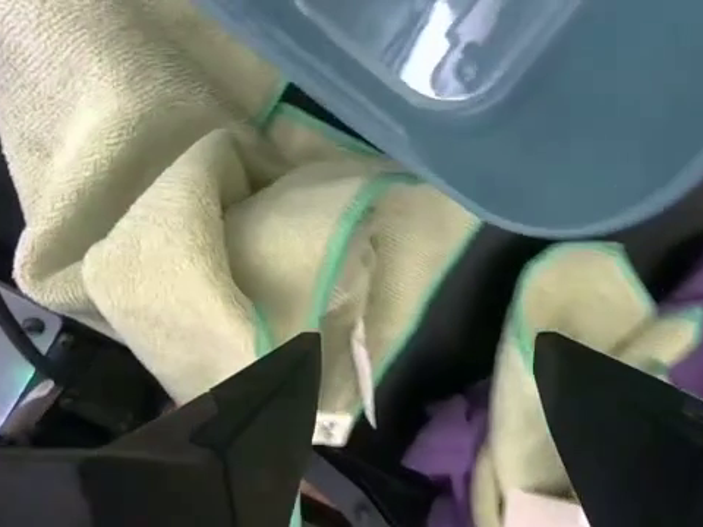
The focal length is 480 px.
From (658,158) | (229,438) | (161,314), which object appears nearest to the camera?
(229,438)

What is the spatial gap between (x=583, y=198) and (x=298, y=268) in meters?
0.102

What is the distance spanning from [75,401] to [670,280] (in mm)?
321

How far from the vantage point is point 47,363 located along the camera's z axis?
22.9cm

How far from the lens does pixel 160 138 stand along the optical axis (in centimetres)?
19.7

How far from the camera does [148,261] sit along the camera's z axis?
0.174 m

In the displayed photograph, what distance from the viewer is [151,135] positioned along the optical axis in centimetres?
19.5

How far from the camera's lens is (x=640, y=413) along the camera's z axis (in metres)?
0.065

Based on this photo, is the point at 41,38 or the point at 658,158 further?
the point at 41,38

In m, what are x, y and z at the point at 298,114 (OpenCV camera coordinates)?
(-0.023, -0.066, 0.213)

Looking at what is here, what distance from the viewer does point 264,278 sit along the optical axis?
0.180 m

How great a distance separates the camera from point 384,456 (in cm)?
30.1

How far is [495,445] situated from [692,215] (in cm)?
17.8

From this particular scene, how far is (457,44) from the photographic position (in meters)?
0.212

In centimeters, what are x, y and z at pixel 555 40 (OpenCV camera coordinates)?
(9.3, -10.2, 21.0)

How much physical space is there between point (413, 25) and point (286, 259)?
0.120m

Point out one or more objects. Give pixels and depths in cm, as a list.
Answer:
- pale green towel (207, 251): 17.2 cm

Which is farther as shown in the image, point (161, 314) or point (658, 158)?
point (161, 314)
